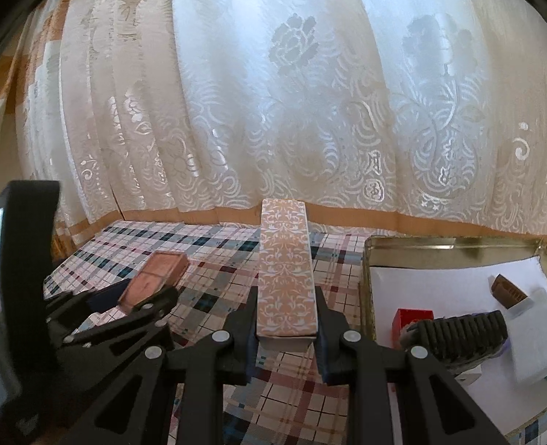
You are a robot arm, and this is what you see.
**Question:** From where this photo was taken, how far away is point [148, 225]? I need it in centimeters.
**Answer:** 43.1 centimeters

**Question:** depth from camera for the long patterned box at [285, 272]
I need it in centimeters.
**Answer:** 9.9 centimeters

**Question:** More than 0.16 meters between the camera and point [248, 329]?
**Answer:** no

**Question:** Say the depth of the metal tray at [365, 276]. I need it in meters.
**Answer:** 0.162 meters

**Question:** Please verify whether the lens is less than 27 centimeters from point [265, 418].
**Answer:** yes

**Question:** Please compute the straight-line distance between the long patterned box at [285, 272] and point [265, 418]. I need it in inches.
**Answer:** 4.4 inches

